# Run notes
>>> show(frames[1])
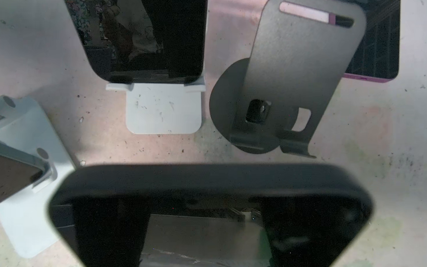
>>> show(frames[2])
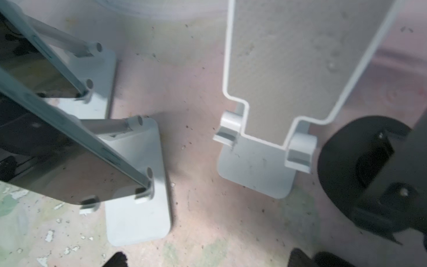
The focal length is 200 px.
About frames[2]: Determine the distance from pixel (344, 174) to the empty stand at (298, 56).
around 11.5 centimetres
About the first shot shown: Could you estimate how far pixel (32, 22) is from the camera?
around 17.6 centimetres
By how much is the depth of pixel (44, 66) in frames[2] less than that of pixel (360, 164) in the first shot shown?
4.1 centimetres
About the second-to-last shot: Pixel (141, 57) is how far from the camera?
around 12.3 centimetres
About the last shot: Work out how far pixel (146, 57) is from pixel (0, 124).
around 17.3 centimetres
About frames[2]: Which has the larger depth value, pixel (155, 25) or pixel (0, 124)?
pixel (155, 25)
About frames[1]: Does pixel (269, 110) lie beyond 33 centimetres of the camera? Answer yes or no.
no
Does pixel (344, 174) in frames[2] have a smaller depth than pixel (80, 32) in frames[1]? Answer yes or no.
no
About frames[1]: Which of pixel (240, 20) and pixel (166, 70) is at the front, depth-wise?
pixel (166, 70)
